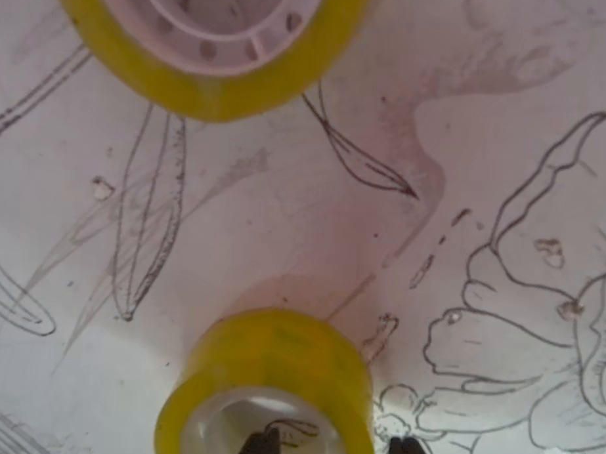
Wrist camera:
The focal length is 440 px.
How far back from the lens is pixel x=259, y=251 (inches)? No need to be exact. Its depth is about 4 in.
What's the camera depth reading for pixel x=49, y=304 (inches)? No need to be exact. The depth is 4 in.
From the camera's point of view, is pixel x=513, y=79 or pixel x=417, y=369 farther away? Pixel x=417, y=369 is more distant.
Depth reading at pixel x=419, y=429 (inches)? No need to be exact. That's 4 in.
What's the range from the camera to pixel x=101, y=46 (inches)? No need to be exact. Close to 3 in.
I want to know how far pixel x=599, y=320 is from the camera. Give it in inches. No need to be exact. Depth: 4 in.
